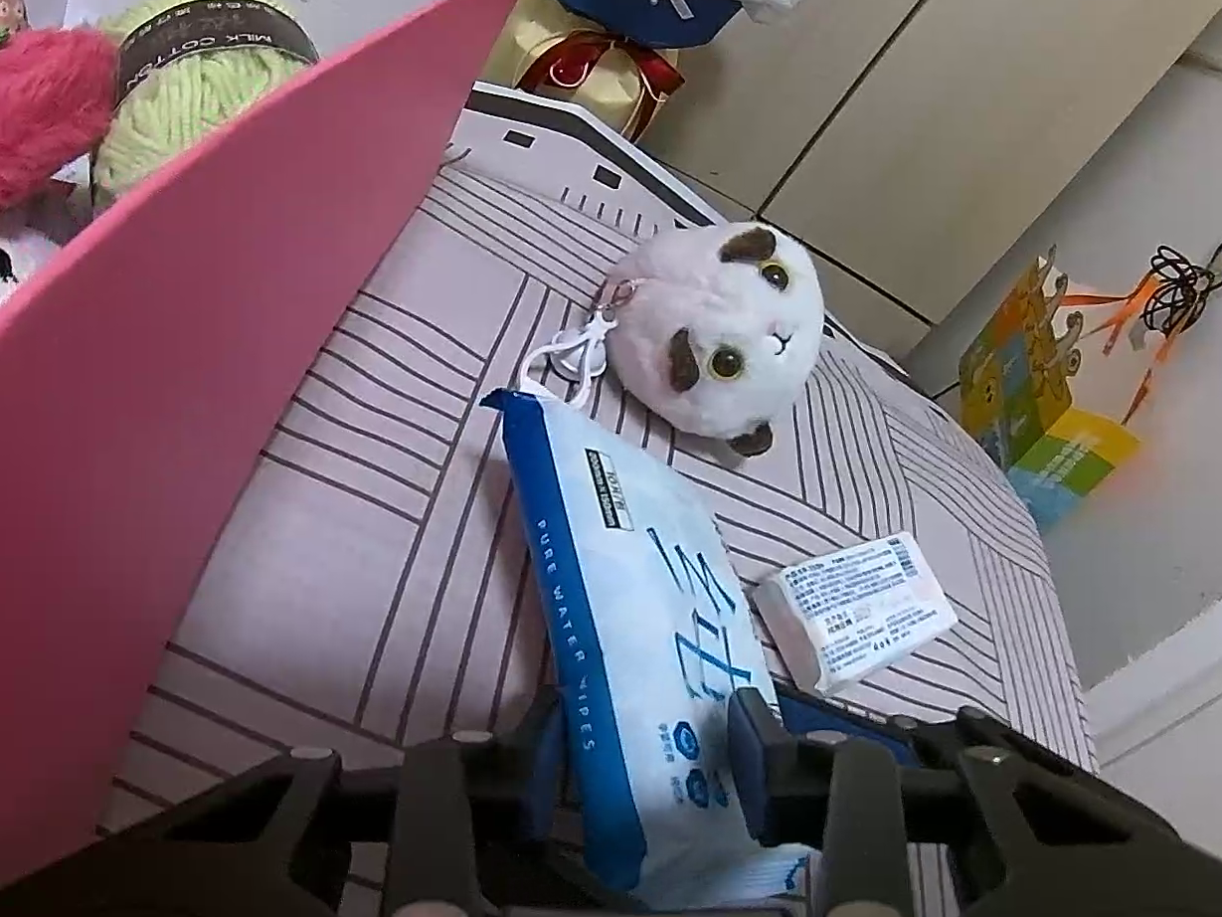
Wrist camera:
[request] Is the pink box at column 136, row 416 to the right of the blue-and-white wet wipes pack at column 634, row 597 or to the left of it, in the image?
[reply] left
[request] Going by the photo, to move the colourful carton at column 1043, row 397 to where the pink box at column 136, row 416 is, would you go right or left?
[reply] left
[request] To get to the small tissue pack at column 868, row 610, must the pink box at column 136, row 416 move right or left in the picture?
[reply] right
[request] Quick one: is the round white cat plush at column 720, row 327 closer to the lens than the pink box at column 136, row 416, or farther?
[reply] farther
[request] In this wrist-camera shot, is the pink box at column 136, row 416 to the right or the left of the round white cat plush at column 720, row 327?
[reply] left
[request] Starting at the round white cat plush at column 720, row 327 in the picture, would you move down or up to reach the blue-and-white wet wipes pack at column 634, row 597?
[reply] down
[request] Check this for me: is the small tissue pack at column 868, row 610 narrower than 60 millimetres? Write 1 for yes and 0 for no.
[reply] 1
